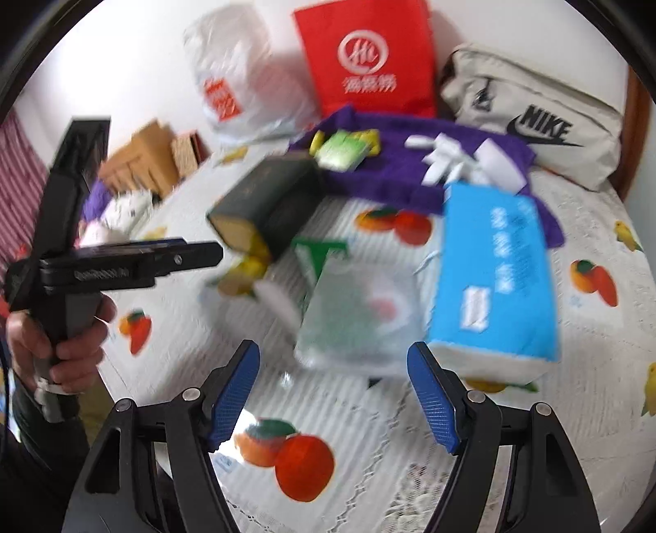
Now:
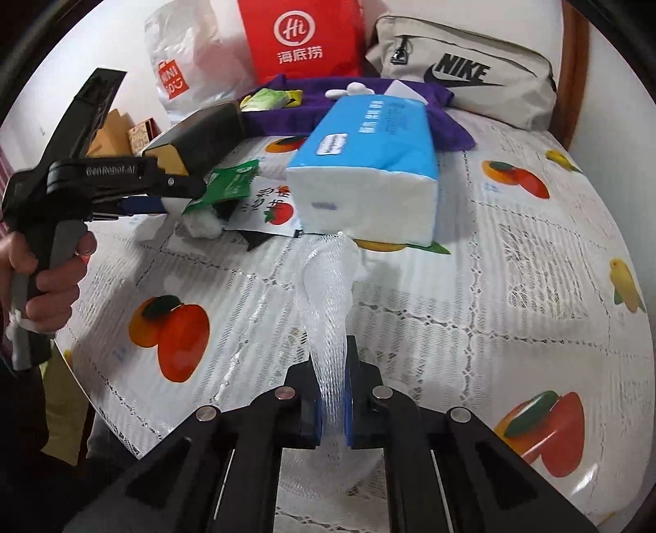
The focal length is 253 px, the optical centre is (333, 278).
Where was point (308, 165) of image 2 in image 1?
[452, 342]
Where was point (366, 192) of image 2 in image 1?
[496, 364]
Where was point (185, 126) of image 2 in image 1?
[257, 191]
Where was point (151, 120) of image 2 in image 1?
[196, 134]
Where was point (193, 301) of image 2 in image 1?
[310, 430]
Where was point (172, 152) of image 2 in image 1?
[249, 229]
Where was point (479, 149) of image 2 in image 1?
[565, 243]
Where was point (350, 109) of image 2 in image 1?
[474, 223]
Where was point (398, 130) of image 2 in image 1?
[529, 285]
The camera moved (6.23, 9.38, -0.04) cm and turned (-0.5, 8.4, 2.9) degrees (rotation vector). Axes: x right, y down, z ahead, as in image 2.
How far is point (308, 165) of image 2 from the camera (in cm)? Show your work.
Match in image 1: (452, 342)
Lens distortion: too large to triangulate
Estimated depth: about 13.1 cm
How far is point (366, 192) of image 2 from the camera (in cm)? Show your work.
Match in image 1: (496, 364)
Lens distortion: too large to triangulate
Estimated depth: about 13.5 cm
